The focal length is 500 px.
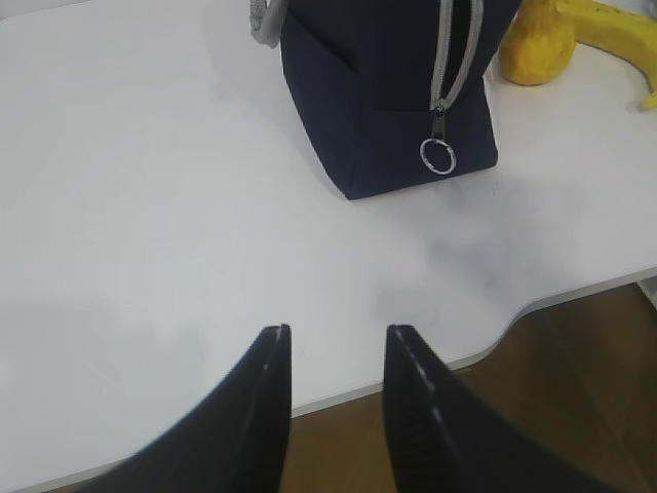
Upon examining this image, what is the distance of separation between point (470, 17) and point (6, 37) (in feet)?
1.963

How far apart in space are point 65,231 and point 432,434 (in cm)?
43.7

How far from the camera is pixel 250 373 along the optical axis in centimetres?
9.2

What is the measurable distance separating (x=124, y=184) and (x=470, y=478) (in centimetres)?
46.3

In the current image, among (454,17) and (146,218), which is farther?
(146,218)

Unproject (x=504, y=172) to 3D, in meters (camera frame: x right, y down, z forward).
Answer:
(0.161, -0.053, 0.463)

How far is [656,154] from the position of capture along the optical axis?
0.469m

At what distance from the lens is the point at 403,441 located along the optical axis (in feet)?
0.319

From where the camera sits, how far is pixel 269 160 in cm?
48.4

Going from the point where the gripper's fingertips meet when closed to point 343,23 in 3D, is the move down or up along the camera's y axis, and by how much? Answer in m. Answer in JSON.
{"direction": "up", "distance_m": 0.165}

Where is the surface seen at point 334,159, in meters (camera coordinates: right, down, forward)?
(0.005, -0.060, 0.433)

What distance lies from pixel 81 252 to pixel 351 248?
0.225 m

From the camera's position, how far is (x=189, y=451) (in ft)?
0.227

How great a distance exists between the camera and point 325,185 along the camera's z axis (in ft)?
1.514

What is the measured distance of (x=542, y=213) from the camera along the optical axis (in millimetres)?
431

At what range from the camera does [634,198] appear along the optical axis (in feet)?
1.434

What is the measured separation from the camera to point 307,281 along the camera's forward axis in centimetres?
39.8

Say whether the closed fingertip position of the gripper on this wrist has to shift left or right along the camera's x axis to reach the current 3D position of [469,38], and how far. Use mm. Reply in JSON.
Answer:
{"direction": "right", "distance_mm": 88}

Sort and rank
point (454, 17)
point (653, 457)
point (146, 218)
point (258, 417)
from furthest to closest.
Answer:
1. point (653, 457)
2. point (146, 218)
3. point (454, 17)
4. point (258, 417)

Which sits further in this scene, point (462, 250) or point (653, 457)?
point (653, 457)

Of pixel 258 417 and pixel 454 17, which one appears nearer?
pixel 258 417

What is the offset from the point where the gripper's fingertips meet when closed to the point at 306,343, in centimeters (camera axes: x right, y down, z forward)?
(-1.8, 5.1, 24.5)

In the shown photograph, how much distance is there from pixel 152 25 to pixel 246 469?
0.678 metres

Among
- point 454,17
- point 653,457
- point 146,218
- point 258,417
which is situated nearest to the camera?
point 258,417

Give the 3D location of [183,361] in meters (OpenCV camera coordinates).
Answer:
(-0.103, 0.093, 0.361)

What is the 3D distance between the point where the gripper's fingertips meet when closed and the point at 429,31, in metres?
0.262

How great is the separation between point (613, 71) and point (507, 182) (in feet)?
0.653
